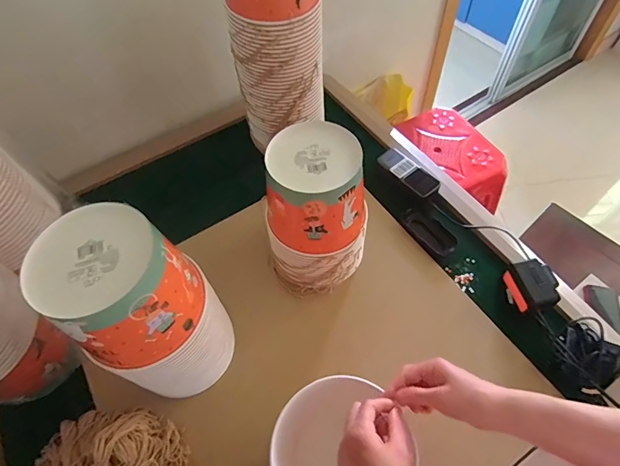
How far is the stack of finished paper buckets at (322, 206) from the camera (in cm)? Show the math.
Endpoints: (314, 120), (318, 291)
Actual size ≈ 26.7 cm
Size in pixels = √((318 - 314)² + (291 - 120)²) = 171 px
Focal length ≈ 390 px
Distance from the camera = focal length × actual size / size in pixels = 390 × 26.7 / 171 = 60.9 cm
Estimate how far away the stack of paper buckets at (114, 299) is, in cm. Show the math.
Endpoints: (48, 226), (219, 377)
Actual size ≈ 29.1 cm
Size in pixels = √((219 - 48)² + (377 - 226)²) = 228 px
Distance from the camera = focal length × actual size / size in pixels = 390 × 29.1 / 228 = 49.8 cm
